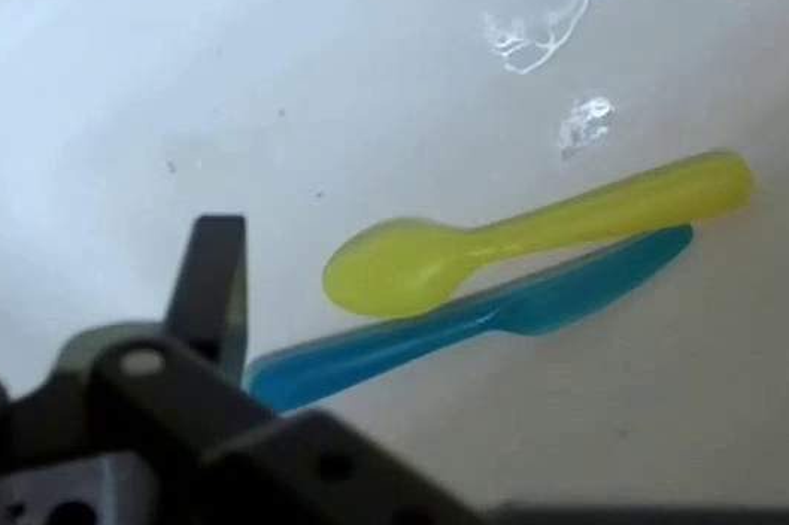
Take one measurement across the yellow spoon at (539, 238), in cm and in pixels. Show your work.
Actual span ~ 15.8 cm
Opposite edges: (324, 284), (749, 194)
Span in pixels = sqrt((749 - 324)**2 + (284 - 194)**2) = 434 px
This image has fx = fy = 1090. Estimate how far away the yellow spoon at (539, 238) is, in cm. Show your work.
Distance from the camera = focal length * actual span / span in pixels = 1090 * 15.8 / 434 = 39.7 cm
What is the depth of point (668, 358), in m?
0.427
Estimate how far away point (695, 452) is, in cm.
44.6
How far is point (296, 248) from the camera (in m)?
0.387
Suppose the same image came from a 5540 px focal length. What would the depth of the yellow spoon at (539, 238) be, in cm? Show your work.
Distance from the camera = focal length * actual span / span in pixels = 5540 * 15.8 / 434 = 201.7 cm
